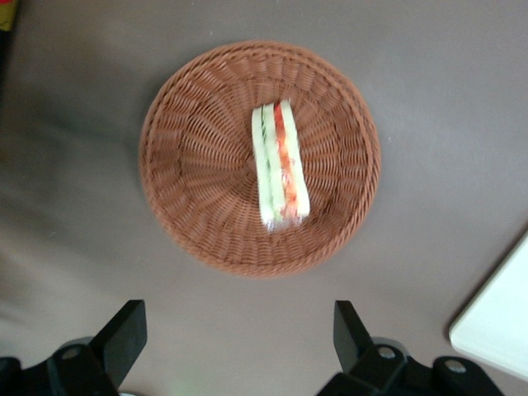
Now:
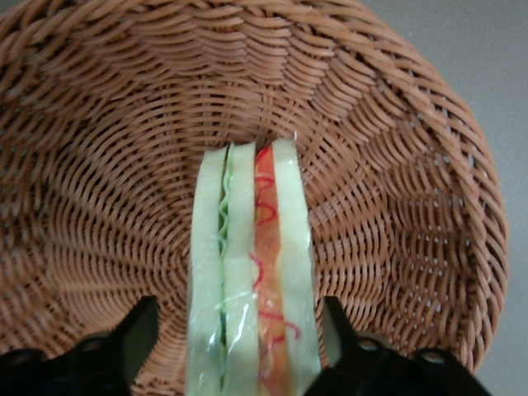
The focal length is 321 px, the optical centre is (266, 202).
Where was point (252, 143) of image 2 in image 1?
[272, 104]
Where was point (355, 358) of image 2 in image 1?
on the gripper
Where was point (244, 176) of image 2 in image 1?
[270, 117]
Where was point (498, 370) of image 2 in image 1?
[408, 216]
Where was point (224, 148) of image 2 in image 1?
[261, 107]
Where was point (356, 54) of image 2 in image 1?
[307, 64]
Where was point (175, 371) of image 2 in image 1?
[242, 224]
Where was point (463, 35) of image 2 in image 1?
[360, 48]
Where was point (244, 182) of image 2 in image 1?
[270, 119]
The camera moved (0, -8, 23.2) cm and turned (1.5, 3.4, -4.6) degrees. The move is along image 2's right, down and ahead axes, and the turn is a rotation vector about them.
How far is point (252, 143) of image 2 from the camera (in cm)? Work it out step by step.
Match in image 1: (272, 104)
Lens distortion: small
Corrected for the turn = (272, 104) rotated by (-1.5, -3.4, 4.6) degrees = (260, 113)
Parallax in y = 113 - 143 = -30 px
Pixels from centre = 113 - 202 = -89 px
Depth = (focal length × move down - pixels from centre × move ahead) / parallax = (321 × (-8) - (-89) × 23.2) / (-30) = (-2568 - (-2064.8)) / (-30) = -503.2 / (-30) = 16.8 cm
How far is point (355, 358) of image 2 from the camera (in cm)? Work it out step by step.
Match in image 1: it moves with the camera, so can't triangulate
Estimated depth ≈ 10.2 cm
